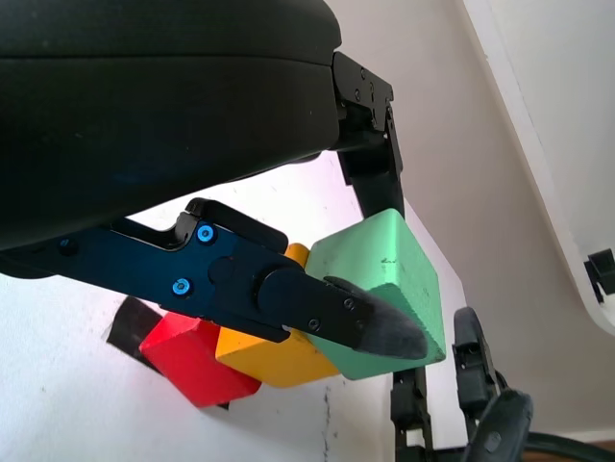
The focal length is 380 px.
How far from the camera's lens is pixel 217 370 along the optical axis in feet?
0.584

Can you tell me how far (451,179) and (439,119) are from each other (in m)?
0.113

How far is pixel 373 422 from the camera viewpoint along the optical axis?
1.183 feet

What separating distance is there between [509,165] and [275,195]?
1.455ft

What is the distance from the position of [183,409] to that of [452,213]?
1.886 feet

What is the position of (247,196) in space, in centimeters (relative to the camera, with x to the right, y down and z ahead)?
(-4.4, -2.3, 27.9)

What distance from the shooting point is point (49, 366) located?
14.6 centimetres

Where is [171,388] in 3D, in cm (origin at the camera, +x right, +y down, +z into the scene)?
(-6.9, 8.2, 19.2)

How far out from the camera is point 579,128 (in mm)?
570

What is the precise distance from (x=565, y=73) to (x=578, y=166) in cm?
16.8

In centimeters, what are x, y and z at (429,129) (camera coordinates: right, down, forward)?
(18.0, -14.4, 55.1)

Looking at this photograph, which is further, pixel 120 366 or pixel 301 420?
pixel 301 420

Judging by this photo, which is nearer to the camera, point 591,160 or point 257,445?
point 257,445

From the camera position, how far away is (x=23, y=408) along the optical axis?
0.445 feet

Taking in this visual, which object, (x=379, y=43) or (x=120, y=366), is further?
(x=379, y=43)

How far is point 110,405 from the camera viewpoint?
0.536 feet

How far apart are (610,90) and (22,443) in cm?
71.8

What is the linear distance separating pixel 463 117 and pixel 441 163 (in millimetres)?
79

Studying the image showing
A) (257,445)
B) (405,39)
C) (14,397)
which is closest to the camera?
(14,397)

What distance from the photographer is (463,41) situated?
18.28 inches

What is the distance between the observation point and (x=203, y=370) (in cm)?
18.0

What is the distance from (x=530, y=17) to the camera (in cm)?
48.2

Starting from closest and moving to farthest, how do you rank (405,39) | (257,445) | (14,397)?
(14,397) < (257,445) < (405,39)
